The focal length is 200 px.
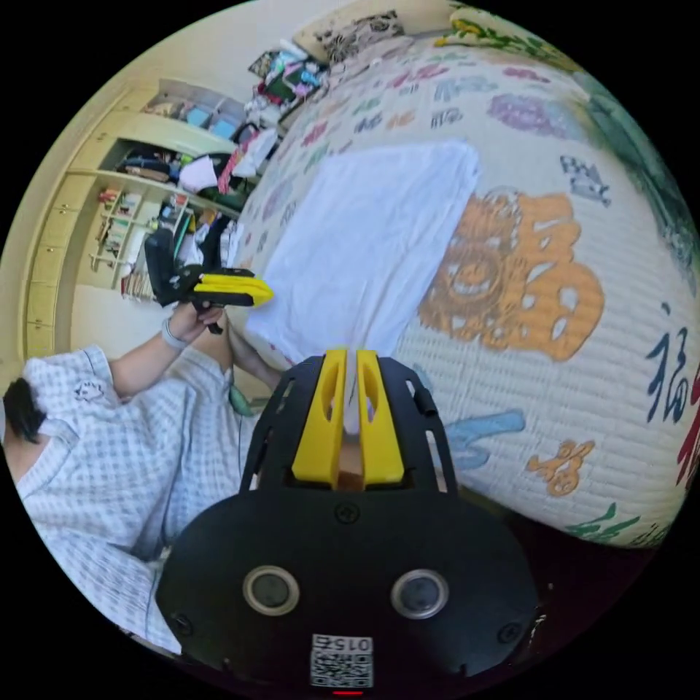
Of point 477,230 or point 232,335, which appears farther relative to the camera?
point 232,335

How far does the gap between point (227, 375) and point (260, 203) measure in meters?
0.617

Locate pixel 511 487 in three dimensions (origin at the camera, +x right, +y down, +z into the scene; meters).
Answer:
(0.145, 0.120, 0.126)

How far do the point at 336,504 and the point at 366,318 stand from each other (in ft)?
0.653

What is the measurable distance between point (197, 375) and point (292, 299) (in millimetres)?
376

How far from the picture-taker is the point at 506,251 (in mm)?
134

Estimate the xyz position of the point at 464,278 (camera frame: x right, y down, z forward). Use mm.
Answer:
(103, -68, 161)

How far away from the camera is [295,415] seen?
0.254 feet

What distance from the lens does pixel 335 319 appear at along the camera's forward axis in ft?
0.857

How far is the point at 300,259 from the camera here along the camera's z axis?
0.333 metres

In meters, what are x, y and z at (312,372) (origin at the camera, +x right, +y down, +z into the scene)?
(-0.019, 0.009, 0.100)

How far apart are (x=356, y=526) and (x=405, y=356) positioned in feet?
0.545

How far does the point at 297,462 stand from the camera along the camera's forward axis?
6.1cm

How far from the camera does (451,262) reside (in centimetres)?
16.9

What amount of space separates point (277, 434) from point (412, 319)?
0.540ft

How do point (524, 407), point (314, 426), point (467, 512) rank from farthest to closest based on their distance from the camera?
point (524, 407) > point (314, 426) > point (467, 512)

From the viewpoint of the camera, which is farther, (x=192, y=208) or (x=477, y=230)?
(x=192, y=208)

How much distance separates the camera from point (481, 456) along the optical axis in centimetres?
14.3

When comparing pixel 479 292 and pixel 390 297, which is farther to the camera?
pixel 390 297

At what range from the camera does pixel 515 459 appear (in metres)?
0.123

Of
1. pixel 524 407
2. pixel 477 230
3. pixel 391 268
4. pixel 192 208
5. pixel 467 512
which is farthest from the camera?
pixel 192 208

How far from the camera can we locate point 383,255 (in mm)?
221

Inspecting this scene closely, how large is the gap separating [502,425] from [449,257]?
158 millimetres
